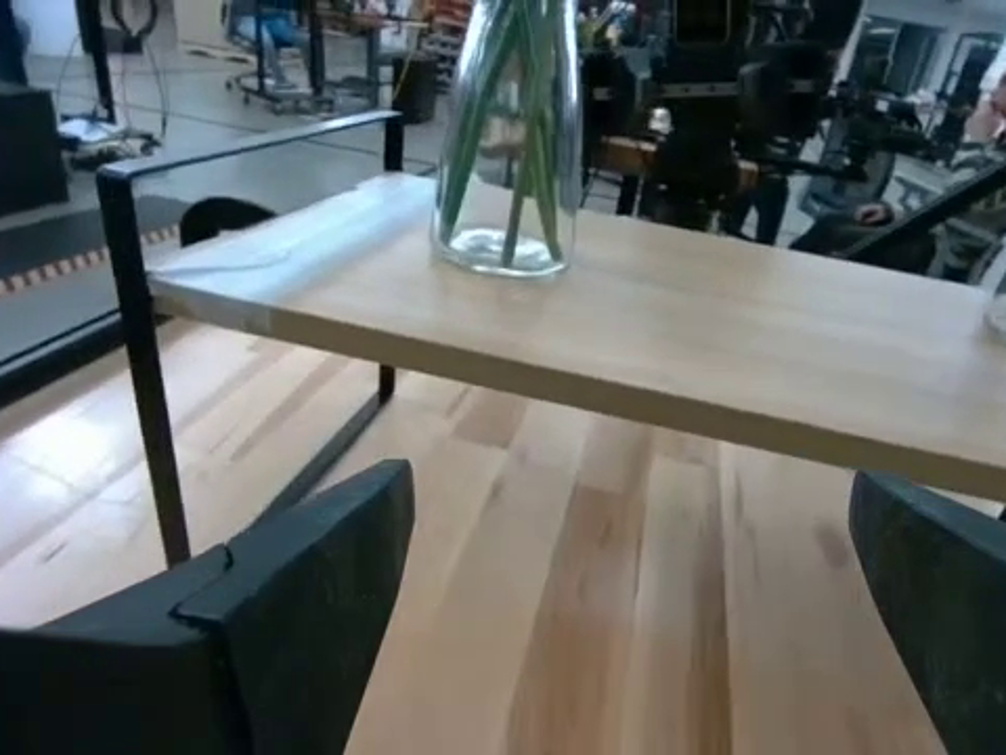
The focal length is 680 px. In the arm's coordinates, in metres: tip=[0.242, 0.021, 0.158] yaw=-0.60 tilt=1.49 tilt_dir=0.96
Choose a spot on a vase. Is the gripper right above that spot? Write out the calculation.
Vase: at (508, 189)
Going straight down, the gripper lands: below the picture
Offset right in the picture ≈ -0.041 m
Offset up in the picture ≈ 0.175 m
Picture right, in the arm's axes = (cos(yaw), sin(yaw)) = (cos(-0.60), sin(-0.60)) = (0.825, -0.565)
Picture up, in the arm's axes = (-sin(yaw), cos(yaw)) = (0.565, 0.825)
Move = offset right · picture right + offset up · picture up = -0.041 · (0.825, -0.565) + 0.175 · (0.565, 0.825) = (0.065, 0.168) m
Target = tip + move = (0.242, 0.021) + (0.065, 0.168) = (0.307, 0.189) m
Distance to move = √(0.065² + 0.168²) = 0.180 m
Lined up (within 0.02 m)? 0.180 ≥ 0.02, so no
